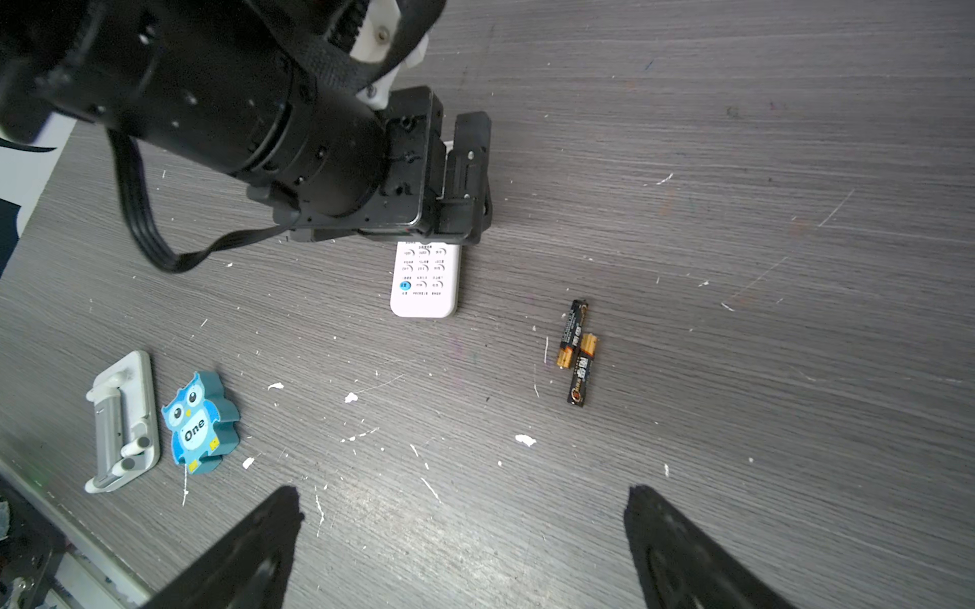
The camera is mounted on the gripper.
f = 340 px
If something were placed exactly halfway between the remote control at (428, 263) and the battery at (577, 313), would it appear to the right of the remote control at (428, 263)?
Yes
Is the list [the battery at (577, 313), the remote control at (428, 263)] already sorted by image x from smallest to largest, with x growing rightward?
No
